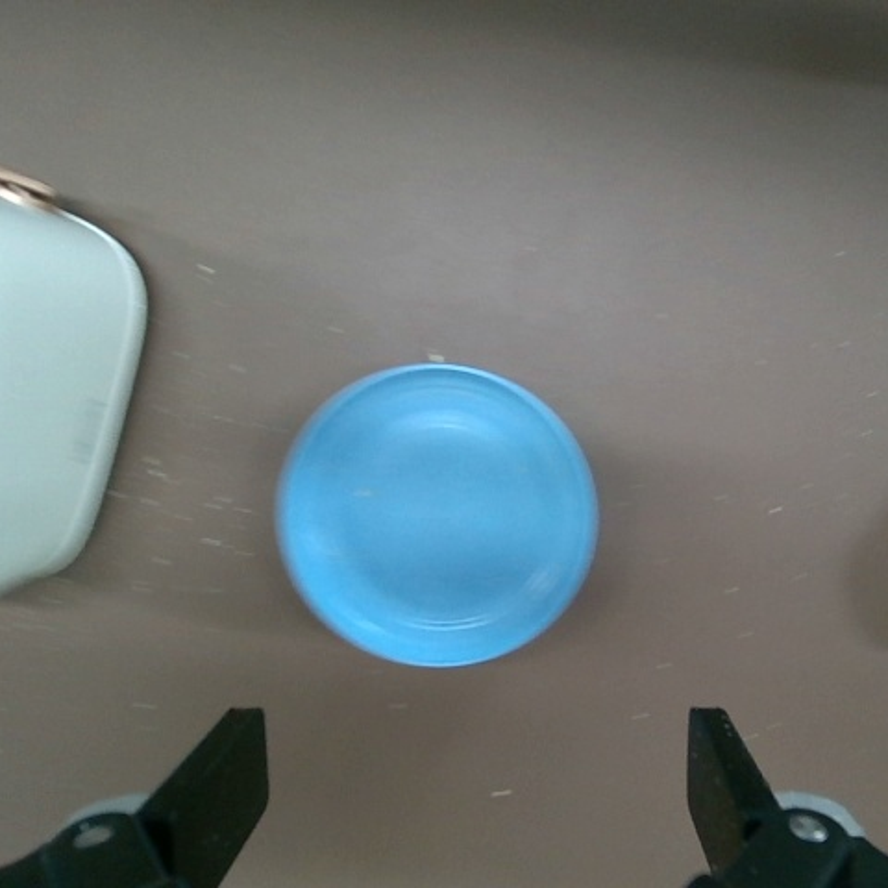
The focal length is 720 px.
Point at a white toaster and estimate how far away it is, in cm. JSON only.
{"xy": [34, 296], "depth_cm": 34.0}
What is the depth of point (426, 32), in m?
0.44
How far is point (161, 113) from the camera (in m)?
0.44
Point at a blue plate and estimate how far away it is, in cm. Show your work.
Pixel: (437, 494)
Endpoints: (278, 515), (596, 515)
Apparent size = 596 - 278 = 318 px
True size ~ 20.3 cm
Distance from the camera = focal length * true size / apparent size = 720 * 20.3 / 318 = 46.0 cm
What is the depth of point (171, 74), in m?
0.43
